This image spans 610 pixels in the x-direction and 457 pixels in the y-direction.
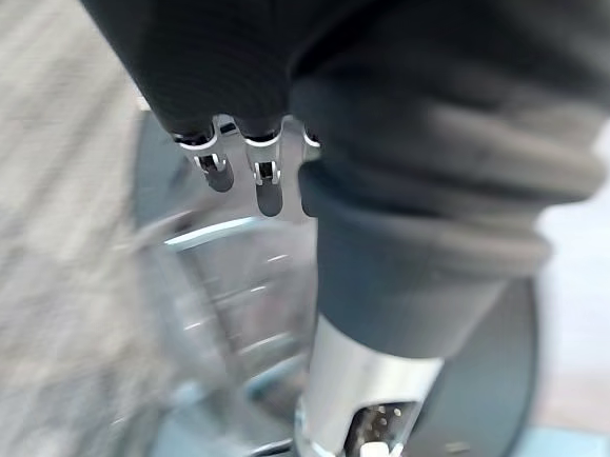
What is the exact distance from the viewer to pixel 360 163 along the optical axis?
0.220 ft

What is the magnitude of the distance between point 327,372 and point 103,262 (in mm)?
606

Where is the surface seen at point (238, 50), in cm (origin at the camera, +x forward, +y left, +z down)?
(6.8, 1.3, -3.5)

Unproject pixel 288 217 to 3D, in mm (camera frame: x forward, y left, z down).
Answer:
(283, 14, -9)

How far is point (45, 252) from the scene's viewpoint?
0.520 m

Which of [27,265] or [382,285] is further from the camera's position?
[27,265]

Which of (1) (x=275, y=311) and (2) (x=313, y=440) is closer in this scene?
(2) (x=313, y=440)

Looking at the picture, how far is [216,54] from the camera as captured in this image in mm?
70

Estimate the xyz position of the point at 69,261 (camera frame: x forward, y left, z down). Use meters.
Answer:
(0.542, 0.392, 0.056)

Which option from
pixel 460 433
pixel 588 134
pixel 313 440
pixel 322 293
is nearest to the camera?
pixel 588 134

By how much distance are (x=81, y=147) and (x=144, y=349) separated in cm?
38.0

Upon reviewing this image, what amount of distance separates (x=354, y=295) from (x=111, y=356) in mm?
639

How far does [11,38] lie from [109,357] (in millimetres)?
538

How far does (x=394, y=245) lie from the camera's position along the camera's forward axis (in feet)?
0.228

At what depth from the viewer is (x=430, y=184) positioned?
0.064 m

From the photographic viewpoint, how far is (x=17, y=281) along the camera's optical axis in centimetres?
48.8

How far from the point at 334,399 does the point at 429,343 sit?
39mm

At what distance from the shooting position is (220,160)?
8.95 inches

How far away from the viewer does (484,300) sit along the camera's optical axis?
2.91 inches

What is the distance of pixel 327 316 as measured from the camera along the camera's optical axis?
0.087 metres

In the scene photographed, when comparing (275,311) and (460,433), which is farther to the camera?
(275,311)

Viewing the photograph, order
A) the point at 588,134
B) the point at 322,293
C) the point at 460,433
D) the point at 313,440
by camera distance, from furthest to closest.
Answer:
the point at 460,433, the point at 313,440, the point at 322,293, the point at 588,134

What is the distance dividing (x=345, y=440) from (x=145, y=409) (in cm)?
60.3
